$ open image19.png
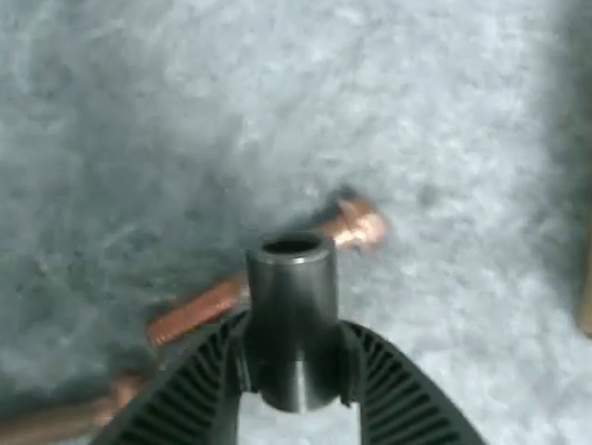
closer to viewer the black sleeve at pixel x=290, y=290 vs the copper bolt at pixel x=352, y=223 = black sleeve
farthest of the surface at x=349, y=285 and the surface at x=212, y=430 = surface at x=349, y=285
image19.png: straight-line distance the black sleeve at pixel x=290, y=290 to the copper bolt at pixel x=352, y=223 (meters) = 0.051
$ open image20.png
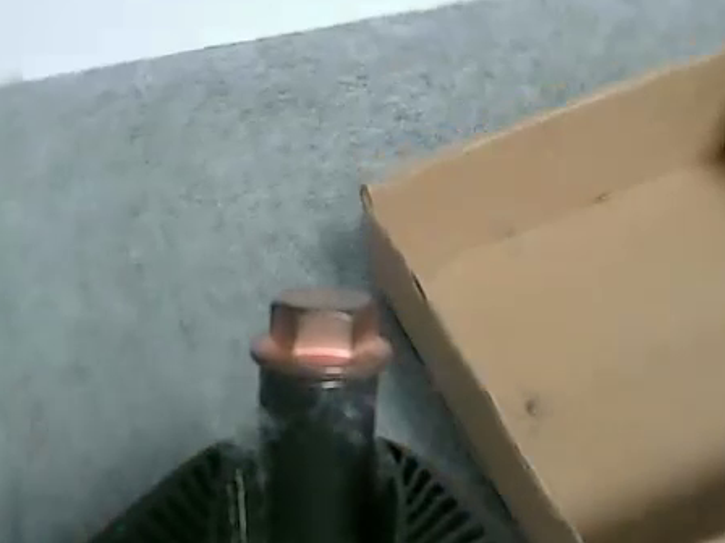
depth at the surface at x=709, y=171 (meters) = 0.291
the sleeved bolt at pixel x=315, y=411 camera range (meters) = 0.109
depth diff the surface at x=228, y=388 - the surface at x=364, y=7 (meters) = -0.149
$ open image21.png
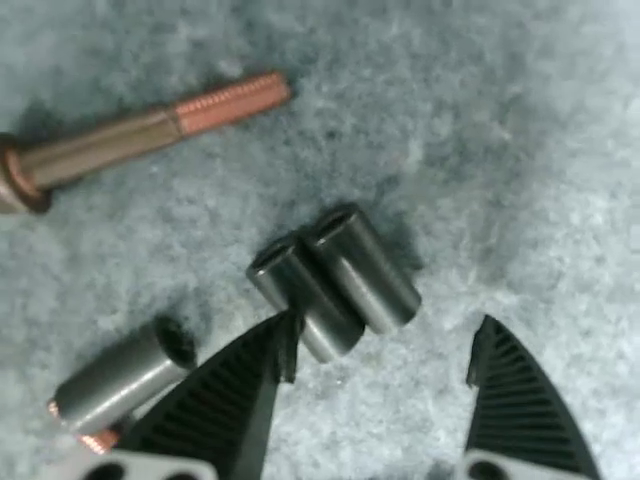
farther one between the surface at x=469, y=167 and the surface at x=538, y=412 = surface at x=469, y=167
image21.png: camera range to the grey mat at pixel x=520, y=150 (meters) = 0.127
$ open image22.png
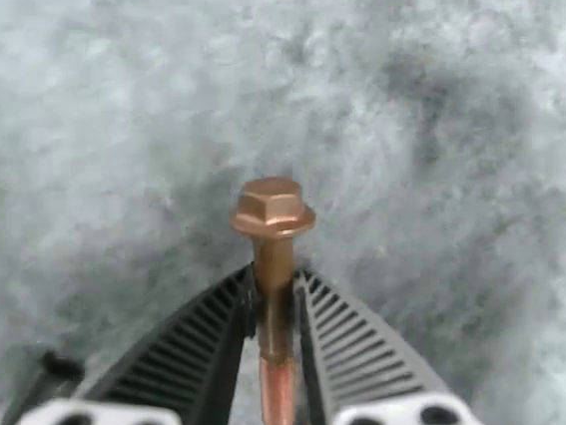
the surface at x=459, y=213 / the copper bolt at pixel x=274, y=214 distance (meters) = 0.071
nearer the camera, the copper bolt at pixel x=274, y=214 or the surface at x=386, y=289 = copper bolt at pixel x=274, y=214
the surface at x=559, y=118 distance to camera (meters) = 0.146
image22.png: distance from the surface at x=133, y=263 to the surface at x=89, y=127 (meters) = 0.051
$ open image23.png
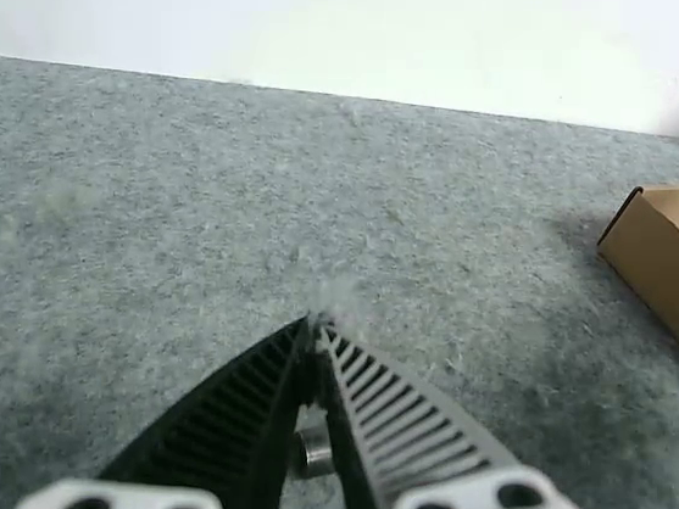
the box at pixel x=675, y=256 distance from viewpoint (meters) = 0.305
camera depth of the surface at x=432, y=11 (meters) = 0.422
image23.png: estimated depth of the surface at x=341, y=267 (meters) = 0.297
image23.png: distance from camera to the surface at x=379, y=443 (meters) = 0.090
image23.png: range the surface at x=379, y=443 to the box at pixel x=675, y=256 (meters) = 0.283
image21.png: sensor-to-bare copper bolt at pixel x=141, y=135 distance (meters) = 0.107
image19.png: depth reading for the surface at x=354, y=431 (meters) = 0.146
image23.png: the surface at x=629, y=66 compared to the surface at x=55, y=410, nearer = surface at x=55, y=410
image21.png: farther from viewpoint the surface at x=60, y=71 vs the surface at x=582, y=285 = surface at x=582, y=285
